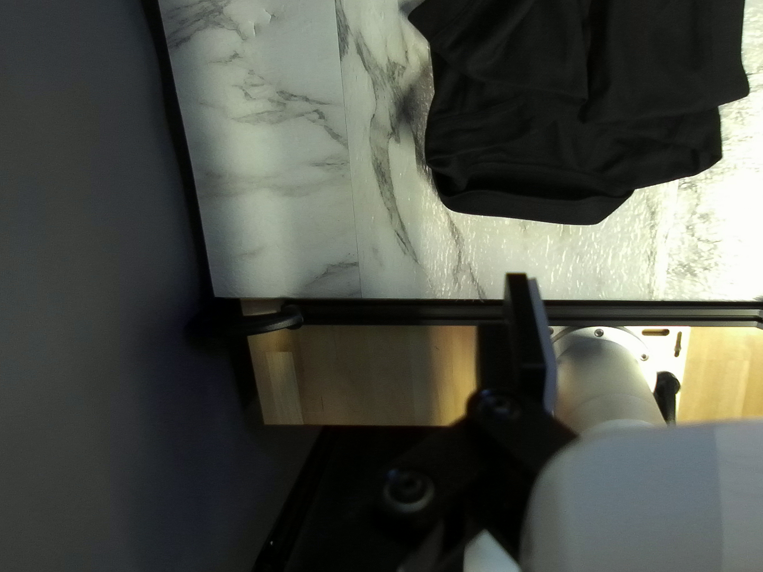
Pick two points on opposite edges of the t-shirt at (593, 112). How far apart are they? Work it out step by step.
Real span ≈ 24.9 cm
Opposite edges: (429, 112), (717, 112)
Apparent span = 717 − 429 = 288 px
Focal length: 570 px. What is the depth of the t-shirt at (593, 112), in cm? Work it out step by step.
Depth = focal length × real span / apparent span = 570 × 24.9 / 288 = 49.3 cm
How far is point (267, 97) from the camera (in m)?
0.526
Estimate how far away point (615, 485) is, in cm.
7.0
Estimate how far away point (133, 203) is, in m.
0.505
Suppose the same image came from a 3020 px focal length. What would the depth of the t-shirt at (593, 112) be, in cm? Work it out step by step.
Depth = focal length × real span / apparent span = 3020 × 24.9 / 288 = 261.1 cm
